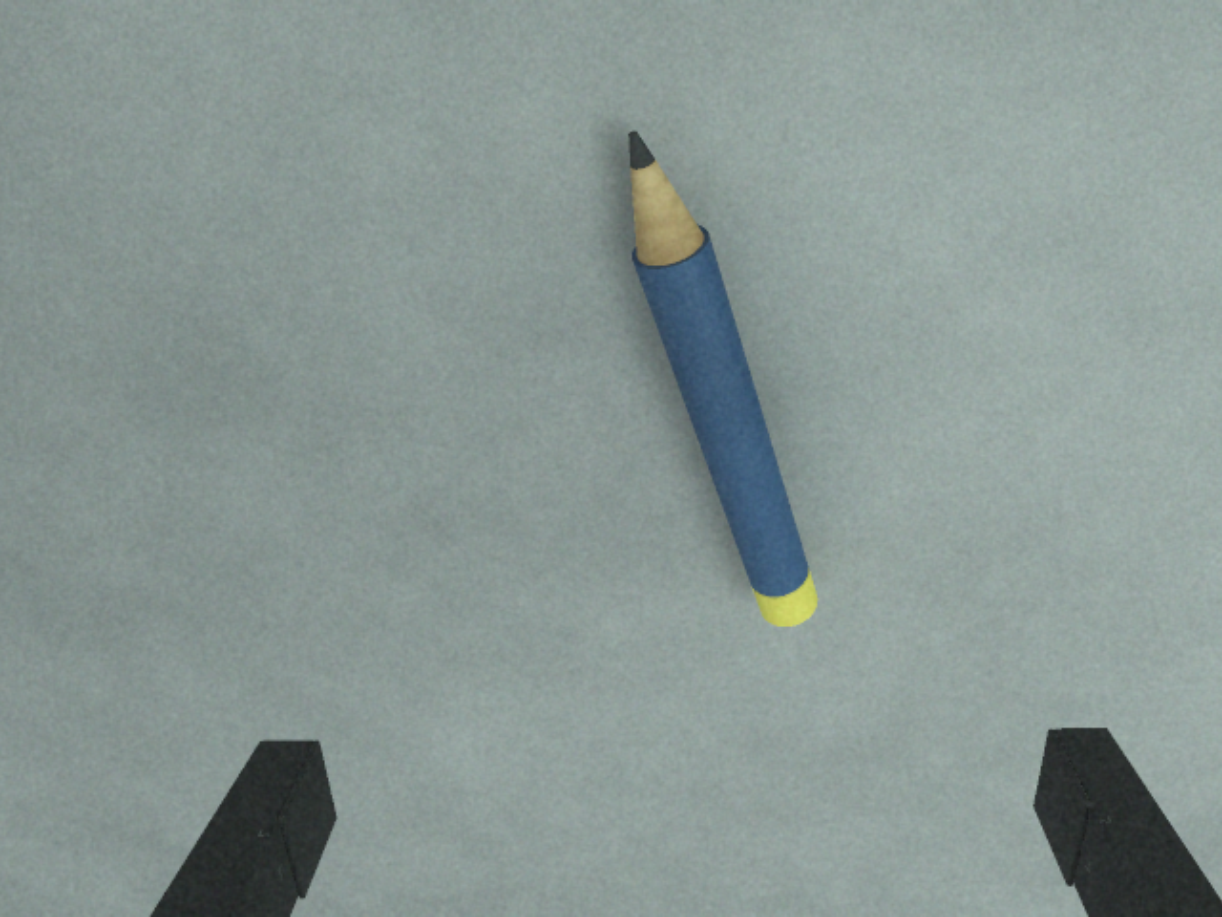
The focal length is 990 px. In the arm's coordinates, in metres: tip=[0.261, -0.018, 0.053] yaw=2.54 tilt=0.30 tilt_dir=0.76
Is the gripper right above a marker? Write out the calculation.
Marker: pixel (718, 390)
Going straight down, the gripper lands at: (705, 428)
Offset right in the image ≈ 0.002 m
Offset up in the image ≈ 0.011 m
Image right, in the arm's axes = (cos(yaw), sin(yaw)) = (cos(2.54), sin(2.54)) = (-0.824, 0.566)
Image up, in the arm's axes = (-sin(yaw), cos(yaw)) = (-0.566, -0.824)
Move = offset right × image right + offset up × image up = 0.002 × (-0.824, 0.566) + 0.011 × (-0.566, -0.824) = (-0.008, -0.008) m
Goal = tip + move = (0.261, -0.018) + (-0.008, -0.008) = (0.253, -0.026) m
Distance to move = √((-0.008)² + (-0.008)²) = 0.011 m
Lined up (within 0.02 m)? 0.011 < 0.02, so yes
